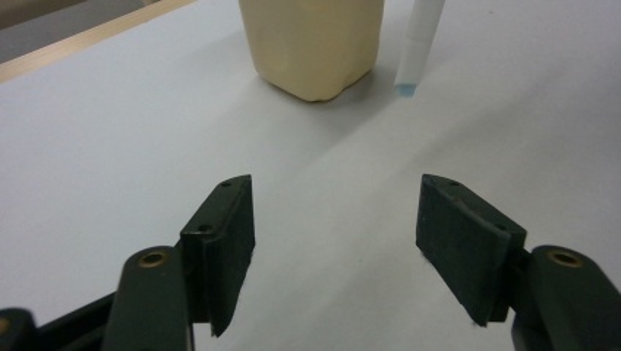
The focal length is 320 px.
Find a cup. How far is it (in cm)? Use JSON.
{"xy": [315, 44], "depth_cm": 19.9}
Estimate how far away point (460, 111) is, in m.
0.23
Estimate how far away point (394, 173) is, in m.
0.20
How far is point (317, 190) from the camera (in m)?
0.20
